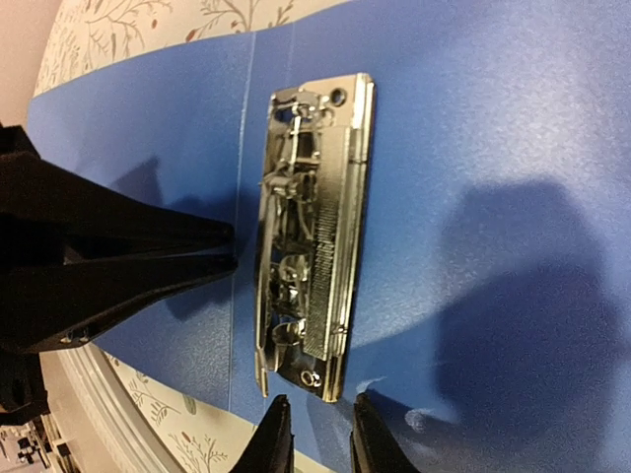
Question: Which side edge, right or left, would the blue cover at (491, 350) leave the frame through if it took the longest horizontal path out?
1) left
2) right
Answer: 1

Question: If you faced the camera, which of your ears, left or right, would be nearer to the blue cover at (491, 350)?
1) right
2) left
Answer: 2

